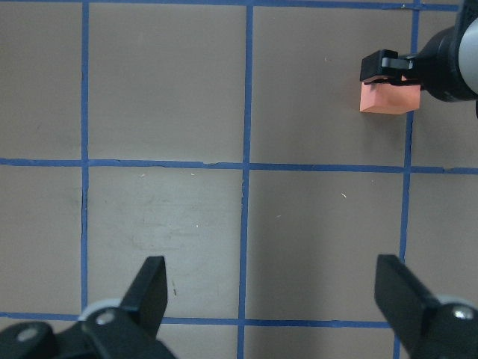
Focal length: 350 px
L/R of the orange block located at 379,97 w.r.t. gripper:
right
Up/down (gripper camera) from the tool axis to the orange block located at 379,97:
up
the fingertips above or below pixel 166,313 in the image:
above
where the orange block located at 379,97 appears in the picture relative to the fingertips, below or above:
above
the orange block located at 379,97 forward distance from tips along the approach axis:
32.2 centimeters
